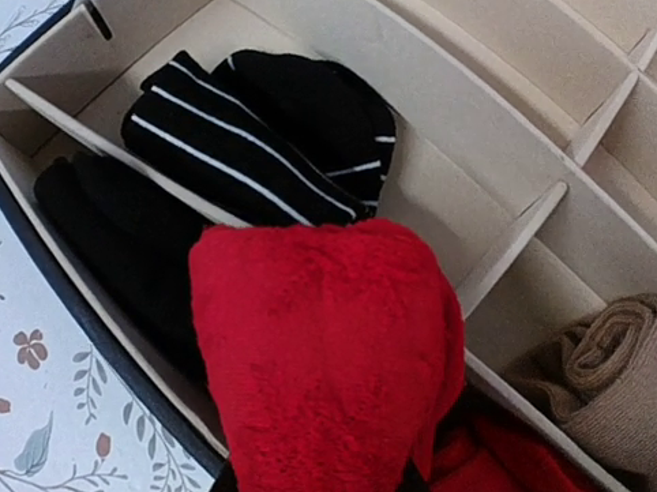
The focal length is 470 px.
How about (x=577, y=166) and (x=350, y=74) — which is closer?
(x=577, y=166)

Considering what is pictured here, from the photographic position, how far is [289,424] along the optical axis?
68mm

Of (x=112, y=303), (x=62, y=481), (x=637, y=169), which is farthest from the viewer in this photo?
(x=637, y=169)

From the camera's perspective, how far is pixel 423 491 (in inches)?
2.76

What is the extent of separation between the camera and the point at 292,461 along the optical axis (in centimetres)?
6.5

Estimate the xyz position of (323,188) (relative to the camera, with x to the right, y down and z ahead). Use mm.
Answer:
(-1, -17, 140)

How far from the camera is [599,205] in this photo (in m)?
0.121

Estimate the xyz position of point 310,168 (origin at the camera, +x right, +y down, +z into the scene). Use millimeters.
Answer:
(-6, -24, 144)

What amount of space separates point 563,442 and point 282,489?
0.081 m

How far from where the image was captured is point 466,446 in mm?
115

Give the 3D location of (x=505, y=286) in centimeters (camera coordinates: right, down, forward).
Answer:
(6.4, 1.5, 16.1)

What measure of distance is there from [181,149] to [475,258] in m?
0.107

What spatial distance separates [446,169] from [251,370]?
122mm

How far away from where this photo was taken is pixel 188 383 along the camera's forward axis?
0.395ft

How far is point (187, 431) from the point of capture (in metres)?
0.108

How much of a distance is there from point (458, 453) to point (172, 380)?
7.8cm

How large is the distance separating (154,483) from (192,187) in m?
0.107

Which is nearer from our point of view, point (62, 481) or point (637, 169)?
point (62, 481)

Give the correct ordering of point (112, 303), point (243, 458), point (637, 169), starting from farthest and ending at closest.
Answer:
point (637, 169)
point (112, 303)
point (243, 458)

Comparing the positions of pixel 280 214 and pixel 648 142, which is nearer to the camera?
pixel 280 214

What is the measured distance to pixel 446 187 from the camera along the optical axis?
168mm

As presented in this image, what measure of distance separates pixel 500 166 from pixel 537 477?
0.322 ft

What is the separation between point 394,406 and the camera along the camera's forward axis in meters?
0.071
